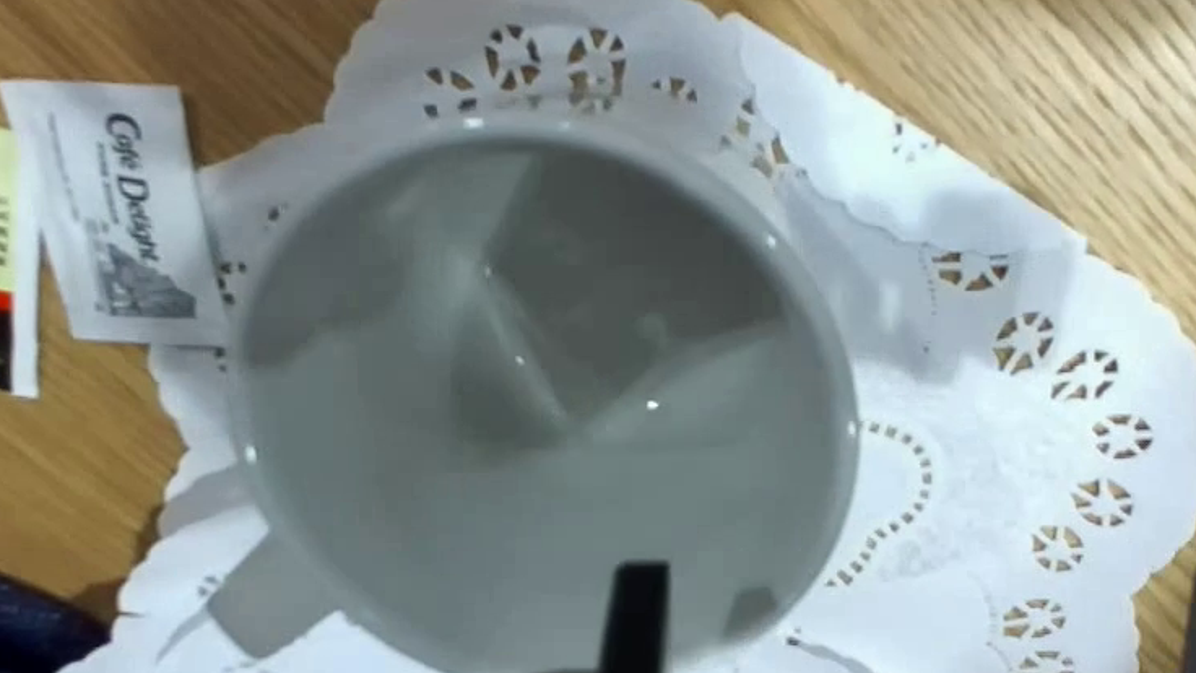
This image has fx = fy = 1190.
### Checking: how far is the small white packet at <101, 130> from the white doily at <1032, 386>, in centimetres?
20.5 cm.

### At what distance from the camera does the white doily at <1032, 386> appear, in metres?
0.259 m.

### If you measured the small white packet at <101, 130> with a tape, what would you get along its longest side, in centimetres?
5.6 cm.

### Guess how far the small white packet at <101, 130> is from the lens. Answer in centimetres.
25.0 cm.

